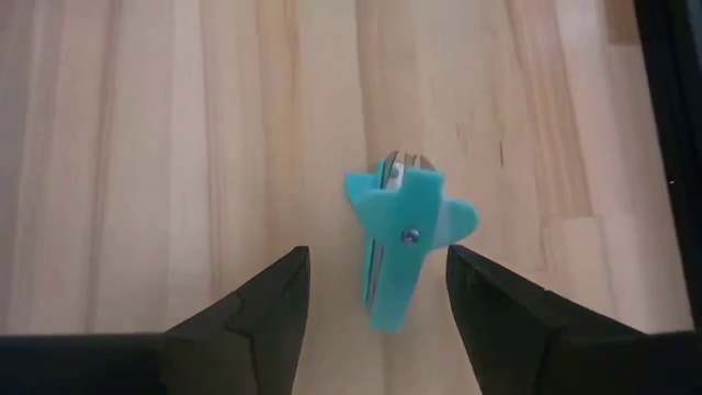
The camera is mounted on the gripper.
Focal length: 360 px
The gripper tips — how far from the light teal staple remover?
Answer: 2.2 cm
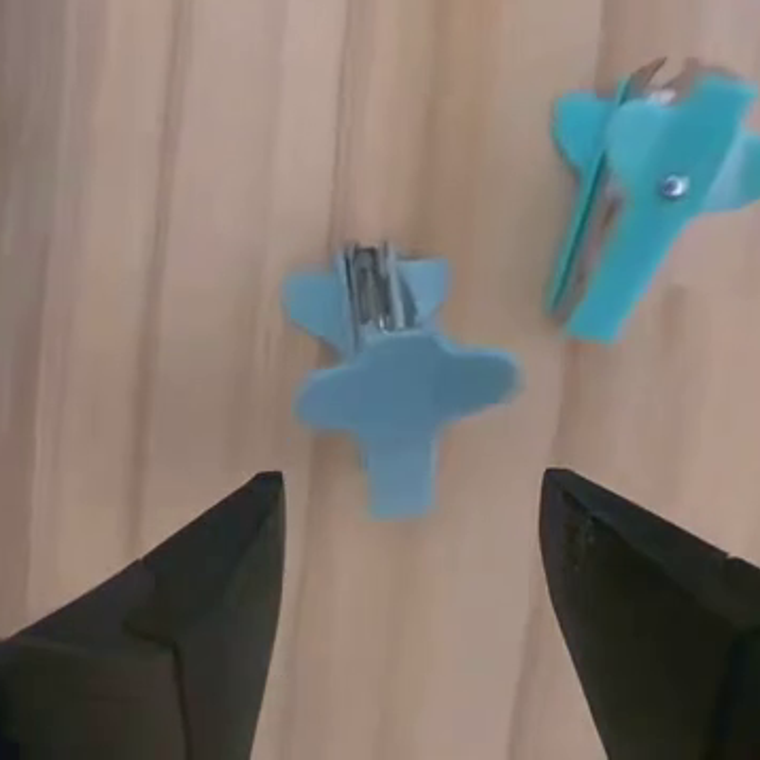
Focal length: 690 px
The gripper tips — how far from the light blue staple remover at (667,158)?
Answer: 7.2 cm
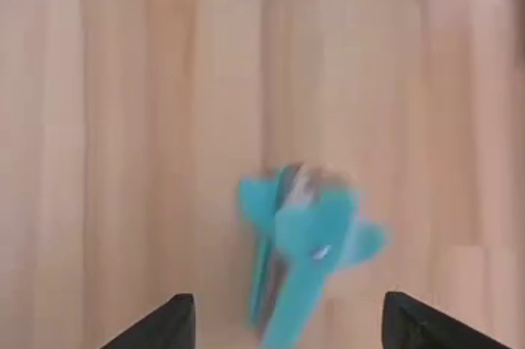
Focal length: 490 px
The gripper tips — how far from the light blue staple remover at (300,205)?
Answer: 2.9 cm
